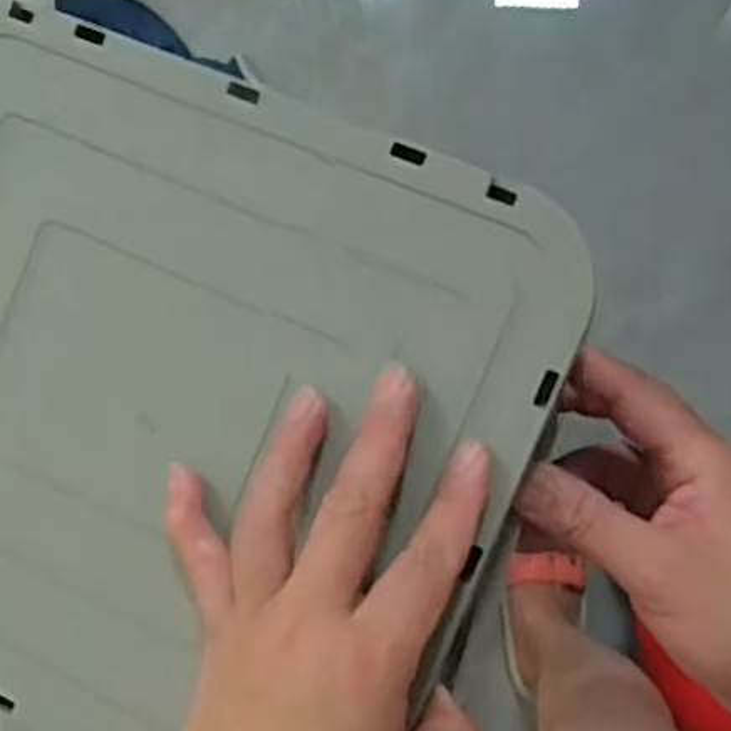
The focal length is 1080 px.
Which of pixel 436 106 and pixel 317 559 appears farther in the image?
pixel 436 106

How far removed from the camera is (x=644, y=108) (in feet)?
4.12

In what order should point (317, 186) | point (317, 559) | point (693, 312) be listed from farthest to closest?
point (693, 312)
point (317, 186)
point (317, 559)

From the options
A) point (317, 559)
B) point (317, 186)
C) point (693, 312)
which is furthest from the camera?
point (693, 312)

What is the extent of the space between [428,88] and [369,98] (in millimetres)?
72

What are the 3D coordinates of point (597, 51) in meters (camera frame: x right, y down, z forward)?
(0.264, -0.357, 1.270)

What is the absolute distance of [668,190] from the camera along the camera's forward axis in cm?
125.6

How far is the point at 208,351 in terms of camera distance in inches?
14.70

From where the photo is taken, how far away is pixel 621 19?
1253 mm

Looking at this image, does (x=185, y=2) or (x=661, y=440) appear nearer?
(x=661, y=440)

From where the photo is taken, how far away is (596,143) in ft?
4.22

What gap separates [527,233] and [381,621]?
5.14 inches

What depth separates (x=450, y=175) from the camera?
1.175 feet

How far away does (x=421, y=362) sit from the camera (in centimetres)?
35.7

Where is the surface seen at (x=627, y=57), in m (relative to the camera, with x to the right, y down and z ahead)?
(0.294, -0.345, 1.255)

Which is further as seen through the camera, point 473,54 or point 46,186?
point 473,54

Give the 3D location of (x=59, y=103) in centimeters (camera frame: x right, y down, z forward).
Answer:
(-10.8, -9.2, 38.3)

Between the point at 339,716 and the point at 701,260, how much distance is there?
3.407 ft

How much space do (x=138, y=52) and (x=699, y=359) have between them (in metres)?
0.99

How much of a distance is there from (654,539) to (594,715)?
431 millimetres

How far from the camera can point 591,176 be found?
1291 mm

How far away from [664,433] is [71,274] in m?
0.21

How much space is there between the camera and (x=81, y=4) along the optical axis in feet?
4.13
